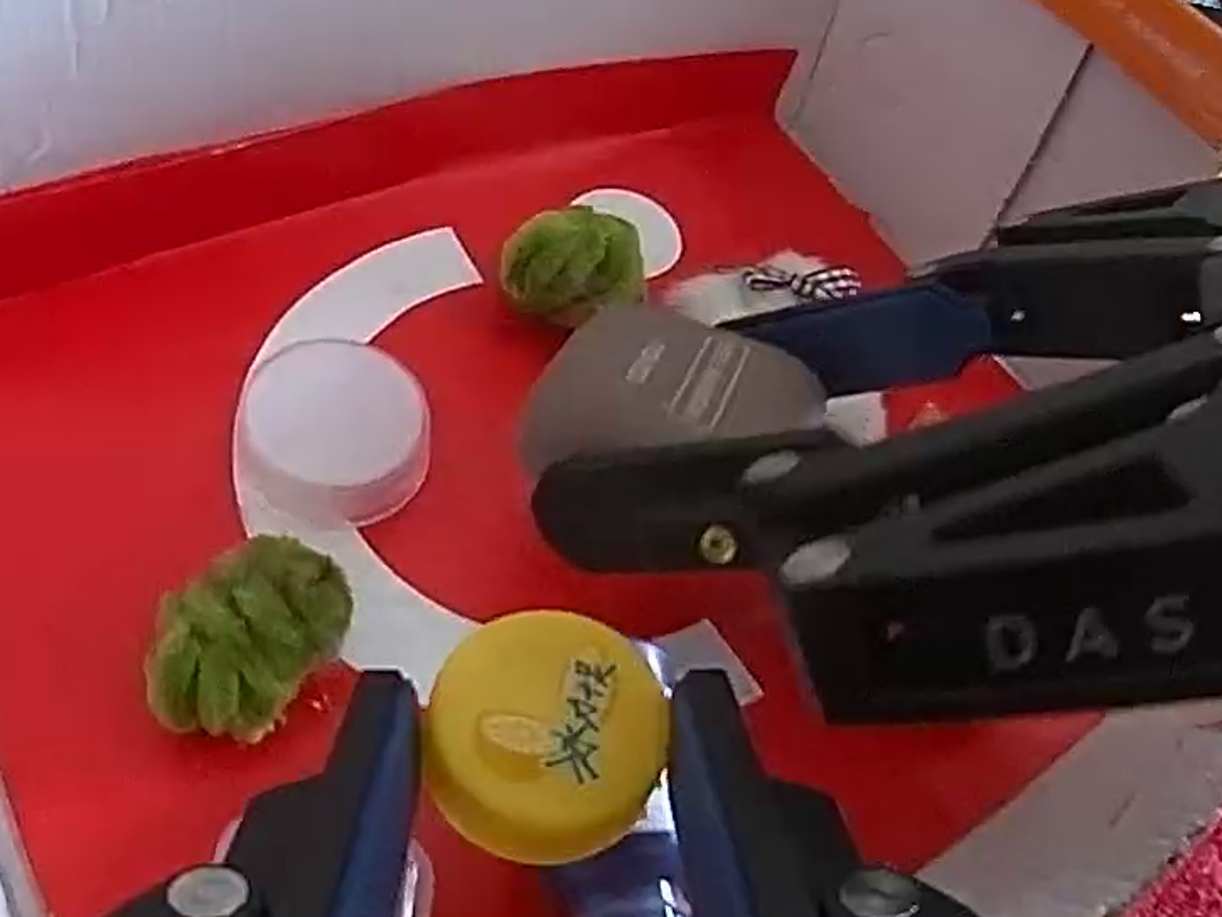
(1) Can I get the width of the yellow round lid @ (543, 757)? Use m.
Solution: 0.027 m.
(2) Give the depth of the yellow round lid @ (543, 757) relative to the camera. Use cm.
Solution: 11.1 cm.
